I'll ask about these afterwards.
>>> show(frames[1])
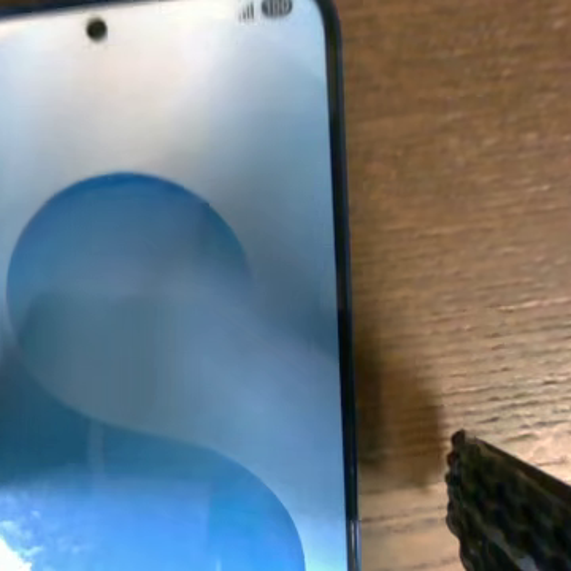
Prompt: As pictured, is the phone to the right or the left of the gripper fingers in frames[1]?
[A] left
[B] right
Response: A

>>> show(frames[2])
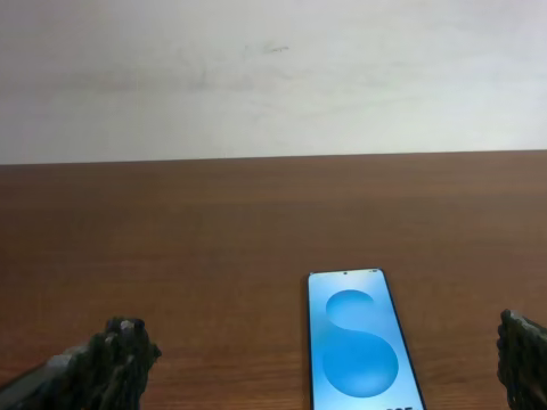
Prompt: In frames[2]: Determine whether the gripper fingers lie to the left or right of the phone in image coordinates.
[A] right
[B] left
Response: B

